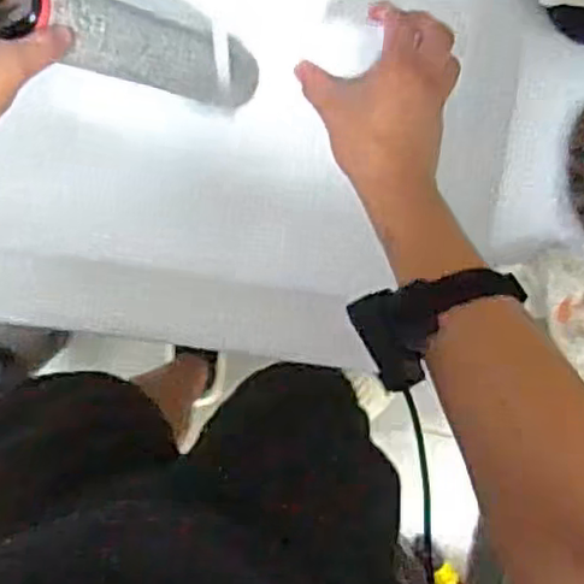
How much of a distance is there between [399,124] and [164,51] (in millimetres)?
211

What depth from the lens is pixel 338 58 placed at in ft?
2.445

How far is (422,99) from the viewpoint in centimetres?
53.8

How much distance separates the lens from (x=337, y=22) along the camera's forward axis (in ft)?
2.378

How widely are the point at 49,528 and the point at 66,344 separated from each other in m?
0.872

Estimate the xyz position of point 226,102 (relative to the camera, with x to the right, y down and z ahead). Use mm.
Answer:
(-60, -178, 722)

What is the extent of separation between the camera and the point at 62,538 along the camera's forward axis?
475 mm

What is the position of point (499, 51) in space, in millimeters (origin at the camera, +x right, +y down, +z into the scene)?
(178, -207, 645)

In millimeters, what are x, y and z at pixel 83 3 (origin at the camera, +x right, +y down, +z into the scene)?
(-144, -202, 537)

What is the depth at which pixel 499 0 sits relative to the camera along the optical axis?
63.4 cm

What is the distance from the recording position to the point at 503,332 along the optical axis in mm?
473

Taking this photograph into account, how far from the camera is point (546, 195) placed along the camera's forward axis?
658mm

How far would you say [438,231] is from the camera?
502 mm

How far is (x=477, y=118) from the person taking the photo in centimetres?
67.3
